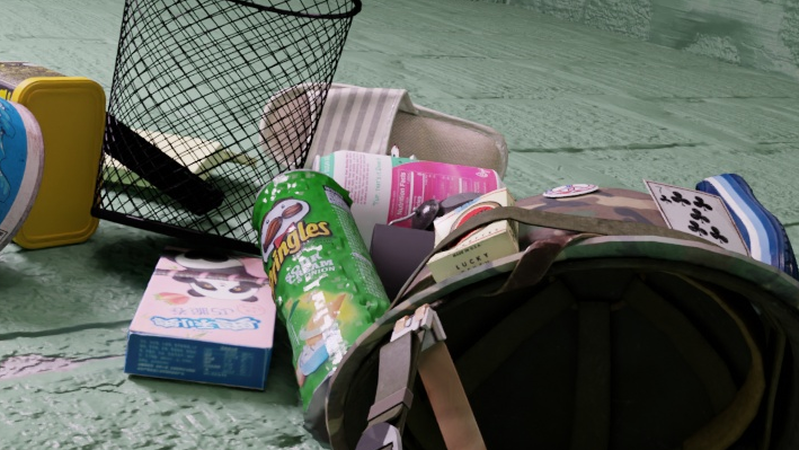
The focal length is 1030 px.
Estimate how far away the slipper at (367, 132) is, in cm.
109.4
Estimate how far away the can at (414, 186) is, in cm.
89.6
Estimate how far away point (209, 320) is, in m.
0.68
